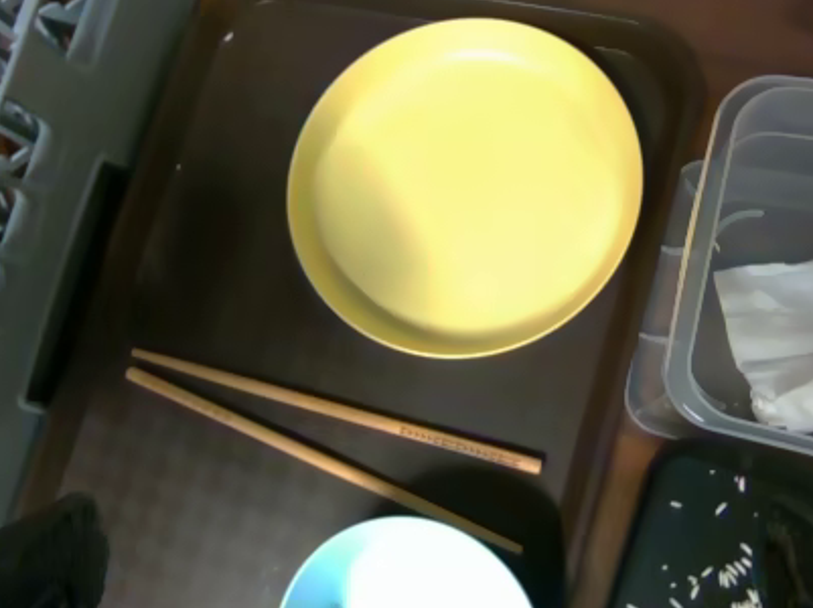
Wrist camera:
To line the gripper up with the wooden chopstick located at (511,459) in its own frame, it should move 4.4 cm to the right and 13.2 cm down.
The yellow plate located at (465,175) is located 29.0 cm from the end effector's fingertips.
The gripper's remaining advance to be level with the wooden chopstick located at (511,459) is 19.7 cm.
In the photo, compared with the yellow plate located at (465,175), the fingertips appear lower.
